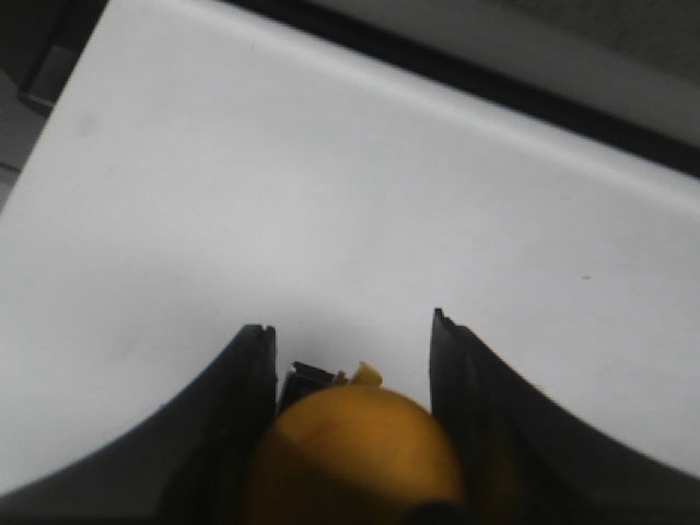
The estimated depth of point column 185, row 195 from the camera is 224 millimetres.
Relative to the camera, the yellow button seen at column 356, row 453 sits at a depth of 93 millimetres.
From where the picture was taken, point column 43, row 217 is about 216 millimetres away.
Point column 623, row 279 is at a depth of 235 millimetres.
